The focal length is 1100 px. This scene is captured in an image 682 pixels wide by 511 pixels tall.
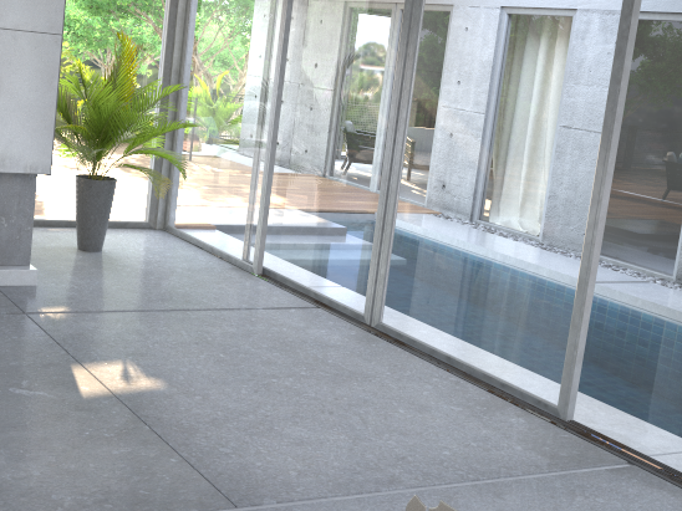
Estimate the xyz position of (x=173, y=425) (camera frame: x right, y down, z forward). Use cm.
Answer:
(-78, 80, 513)

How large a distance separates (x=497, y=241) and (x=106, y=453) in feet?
9.08

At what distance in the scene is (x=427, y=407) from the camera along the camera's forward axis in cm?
595

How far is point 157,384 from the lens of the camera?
18.6ft

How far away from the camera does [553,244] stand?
611cm

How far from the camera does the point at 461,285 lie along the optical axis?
22.1ft

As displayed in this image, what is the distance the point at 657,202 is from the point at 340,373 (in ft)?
18.3

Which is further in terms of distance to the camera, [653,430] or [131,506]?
[653,430]

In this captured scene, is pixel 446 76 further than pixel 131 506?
Yes

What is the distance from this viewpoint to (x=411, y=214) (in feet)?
23.5

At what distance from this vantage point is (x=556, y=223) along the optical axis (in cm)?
608

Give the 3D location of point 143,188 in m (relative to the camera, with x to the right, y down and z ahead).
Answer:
(-1.81, -0.62, 10.01)

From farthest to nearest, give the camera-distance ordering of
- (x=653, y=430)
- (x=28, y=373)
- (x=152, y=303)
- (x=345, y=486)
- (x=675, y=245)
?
(x=675, y=245), (x=152, y=303), (x=653, y=430), (x=28, y=373), (x=345, y=486)

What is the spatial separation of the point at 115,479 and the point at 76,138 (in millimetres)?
5651

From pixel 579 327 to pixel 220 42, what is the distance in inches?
178

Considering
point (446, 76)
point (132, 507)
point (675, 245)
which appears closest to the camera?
point (132, 507)

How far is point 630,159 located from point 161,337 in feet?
20.4

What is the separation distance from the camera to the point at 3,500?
4091 millimetres

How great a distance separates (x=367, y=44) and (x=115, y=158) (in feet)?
10.5

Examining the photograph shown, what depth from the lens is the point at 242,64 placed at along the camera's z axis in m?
8.89

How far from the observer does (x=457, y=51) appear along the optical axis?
6769mm

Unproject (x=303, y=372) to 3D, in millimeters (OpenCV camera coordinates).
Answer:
(-217, 659, 6263)

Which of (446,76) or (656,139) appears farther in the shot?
(656,139)
